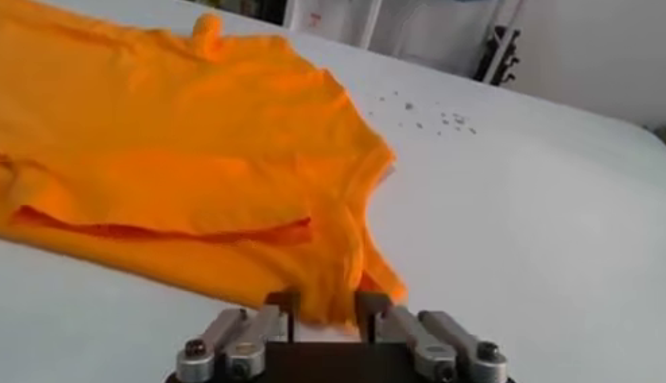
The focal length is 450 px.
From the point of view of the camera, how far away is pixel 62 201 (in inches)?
9.57

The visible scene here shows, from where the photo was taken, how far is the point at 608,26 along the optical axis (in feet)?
5.594

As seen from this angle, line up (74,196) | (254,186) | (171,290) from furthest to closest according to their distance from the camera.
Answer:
(254,186) → (74,196) → (171,290)

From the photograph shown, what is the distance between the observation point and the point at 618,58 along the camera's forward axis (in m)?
1.764

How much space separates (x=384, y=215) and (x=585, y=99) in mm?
1871

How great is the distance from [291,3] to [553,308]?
1.365m

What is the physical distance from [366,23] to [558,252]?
1.267 metres

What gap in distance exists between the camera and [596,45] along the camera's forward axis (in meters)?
1.744

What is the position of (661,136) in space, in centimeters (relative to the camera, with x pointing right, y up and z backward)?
(131.0, 21.8, -186.3)

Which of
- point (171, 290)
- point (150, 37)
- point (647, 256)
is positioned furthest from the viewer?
point (150, 37)

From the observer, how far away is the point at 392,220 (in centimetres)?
31.3

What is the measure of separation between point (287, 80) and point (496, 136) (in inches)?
8.80

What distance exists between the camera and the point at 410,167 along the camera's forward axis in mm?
377

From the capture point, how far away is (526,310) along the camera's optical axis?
27.4 centimetres

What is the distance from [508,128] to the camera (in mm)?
502

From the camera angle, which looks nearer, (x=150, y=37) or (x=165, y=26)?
(x=150, y=37)

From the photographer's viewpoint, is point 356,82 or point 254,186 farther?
point 356,82

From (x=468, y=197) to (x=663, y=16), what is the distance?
180.1 centimetres

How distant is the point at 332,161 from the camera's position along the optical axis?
352mm

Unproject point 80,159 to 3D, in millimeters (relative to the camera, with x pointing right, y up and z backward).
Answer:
(-163, 21, -278)

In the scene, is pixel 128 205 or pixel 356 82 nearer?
pixel 128 205

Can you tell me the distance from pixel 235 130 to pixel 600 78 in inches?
73.87

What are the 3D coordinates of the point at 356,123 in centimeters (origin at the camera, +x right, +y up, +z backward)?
(2.0, 6.2, -41.0)
